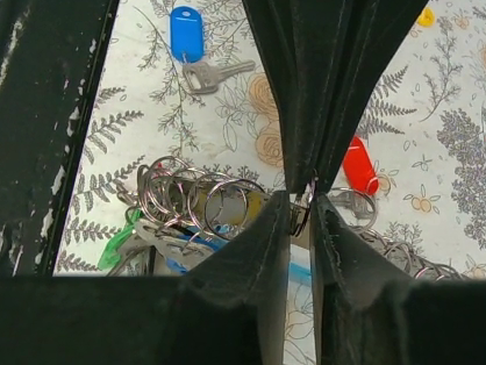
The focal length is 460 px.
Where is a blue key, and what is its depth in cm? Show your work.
Position in the image: (187, 31)
Edges: (171, 34), (202, 34)
Span in the image = 202 - 171 = 31 px
Physical span ≈ 2.1 cm
Depth = focal length · physical span / span in the image = 460 · 2.1 / 31 = 31.2 cm
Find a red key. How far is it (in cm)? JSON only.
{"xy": [358, 165], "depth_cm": 31.5}
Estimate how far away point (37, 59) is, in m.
0.269
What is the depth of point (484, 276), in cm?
32.1
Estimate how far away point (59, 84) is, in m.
0.268
